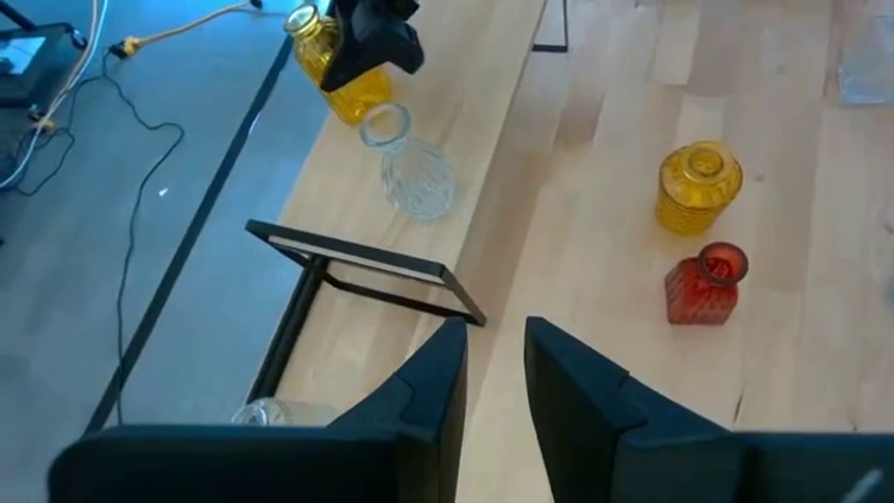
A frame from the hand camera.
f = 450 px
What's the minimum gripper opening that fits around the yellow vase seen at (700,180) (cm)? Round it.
7 cm

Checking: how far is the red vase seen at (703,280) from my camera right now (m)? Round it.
0.38 m

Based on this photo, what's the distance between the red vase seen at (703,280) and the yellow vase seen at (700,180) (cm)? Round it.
10 cm

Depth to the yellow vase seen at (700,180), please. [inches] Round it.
16 in

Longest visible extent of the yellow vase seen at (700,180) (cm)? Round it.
10 cm

